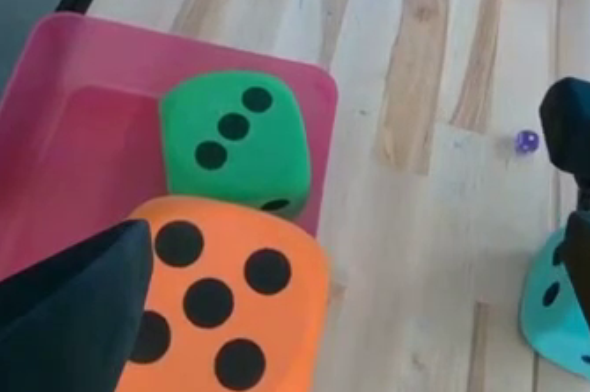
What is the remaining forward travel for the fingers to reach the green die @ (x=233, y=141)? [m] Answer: 0.196
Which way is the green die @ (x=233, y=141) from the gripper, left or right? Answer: left
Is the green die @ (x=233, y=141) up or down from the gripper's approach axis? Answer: down
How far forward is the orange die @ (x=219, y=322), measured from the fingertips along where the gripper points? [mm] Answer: 65
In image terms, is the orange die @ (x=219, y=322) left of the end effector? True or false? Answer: true
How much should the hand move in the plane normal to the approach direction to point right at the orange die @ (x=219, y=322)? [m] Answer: 0.044 to the left, then 0.066 down
